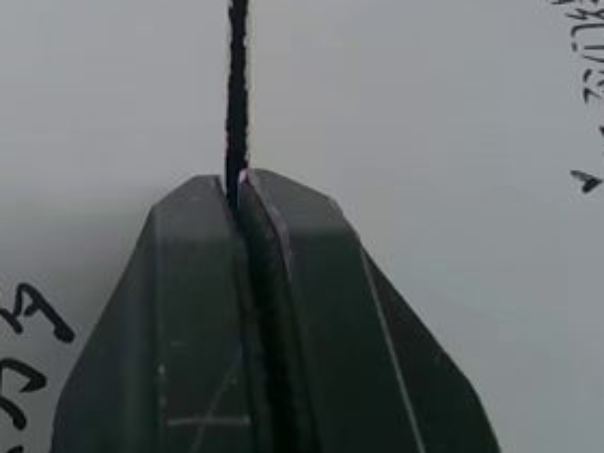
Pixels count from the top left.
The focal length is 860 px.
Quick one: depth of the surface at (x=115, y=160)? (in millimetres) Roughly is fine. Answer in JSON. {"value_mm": 113}
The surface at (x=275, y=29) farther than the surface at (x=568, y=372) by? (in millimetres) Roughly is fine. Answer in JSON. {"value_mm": 20}
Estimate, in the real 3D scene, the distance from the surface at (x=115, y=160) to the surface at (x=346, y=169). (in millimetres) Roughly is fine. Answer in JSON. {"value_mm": 31}
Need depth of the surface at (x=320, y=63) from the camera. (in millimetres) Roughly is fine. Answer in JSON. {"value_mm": 123}
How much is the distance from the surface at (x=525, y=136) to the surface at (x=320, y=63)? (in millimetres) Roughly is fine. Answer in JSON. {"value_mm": 29}
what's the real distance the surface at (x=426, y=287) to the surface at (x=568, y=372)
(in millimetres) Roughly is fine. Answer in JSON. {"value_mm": 18}
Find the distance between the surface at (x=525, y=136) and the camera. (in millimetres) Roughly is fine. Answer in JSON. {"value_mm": 120}
